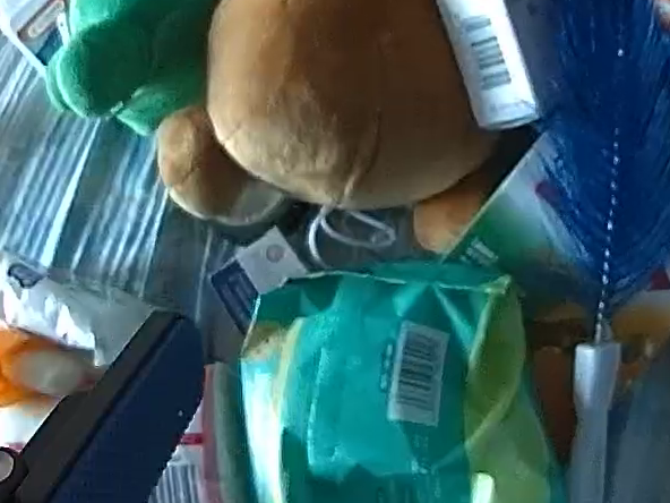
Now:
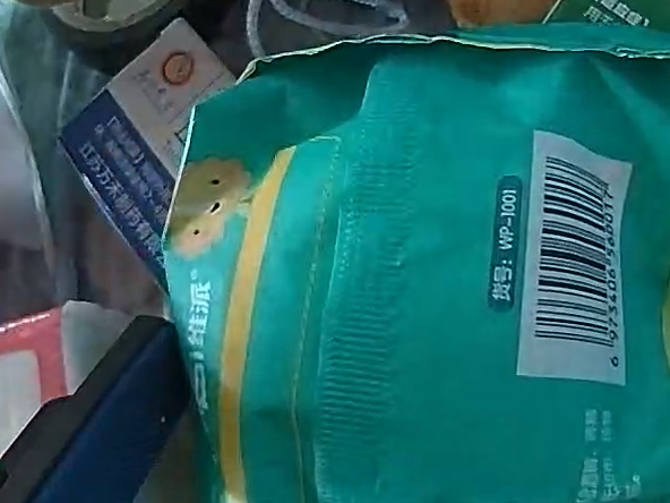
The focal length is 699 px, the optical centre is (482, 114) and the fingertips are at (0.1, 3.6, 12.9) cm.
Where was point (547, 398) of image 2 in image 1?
[400, 430]
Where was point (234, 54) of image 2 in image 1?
[302, 249]
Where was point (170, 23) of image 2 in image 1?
[270, 228]
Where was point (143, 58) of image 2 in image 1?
[256, 245]
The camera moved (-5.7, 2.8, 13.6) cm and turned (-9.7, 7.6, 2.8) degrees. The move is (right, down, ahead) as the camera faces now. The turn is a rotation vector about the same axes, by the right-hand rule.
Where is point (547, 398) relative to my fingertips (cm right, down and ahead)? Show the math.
Match in image 1: (400, 430)
Lens distortion: large, but it mostly cancels out here
With the camera's turn undone = (400, 430) rotated by (9.7, -7.6, -2.8) degrees = (324, 307)
Disparity in x = 324 - 547 = -223 px
Pixels from centre = 324 - 482 = -158 px
Depth = (focal length · move right - pixels from centre · move ahead) / disparity = (699 · (-5.7) - (-158) · 13.6) / (-223) = (-3984.3 - (-2148.8)) / (-223) = -1835.5 / (-223) = 8.2 cm
Right of the camera ≈ 0.8 cm
Down from the camera ≈ 3.5 cm
Offset = (right, down, depth) - fingertips = (0.8, 3.5, 8.2) - (0.1, 3.6, 12.9) = (0.7, -0.1, -4.7) cm
Between the fingers? maybe
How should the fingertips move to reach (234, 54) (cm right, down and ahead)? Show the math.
Match in image 1: (302, 249)
Lens distortion: too large to triangulate
Estimated depth ≈ 15.6 cm
Right of the camera ≈ -5.8 cm
Down from the camera ≈ -1.4 cm
Offset = (right, down, depth) - fingertips = (-5.8, -1.4, 15.6) - (0.1, 3.6, 12.9) = (-5.9, -5.0, 2.7) cm
Between the fingers? no
